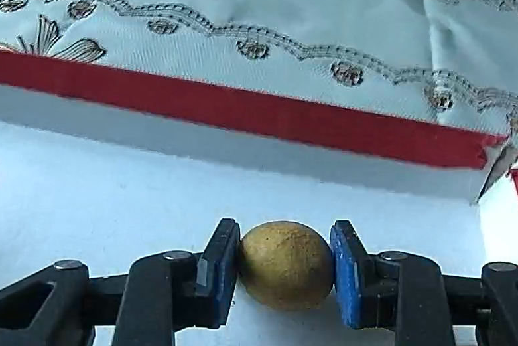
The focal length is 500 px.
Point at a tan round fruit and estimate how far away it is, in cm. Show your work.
Position in the image: (286, 263)
Endpoints: (287, 220), (287, 310)
Apparent span = 310 - 220 = 90 px
Physical span ~ 2.4 cm
Depth = focal length * physical span / apparent span = 500 * 2.4 / 90 = 13.3 cm
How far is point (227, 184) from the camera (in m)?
0.191
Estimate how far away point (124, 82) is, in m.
0.183
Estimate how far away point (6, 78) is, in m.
0.181
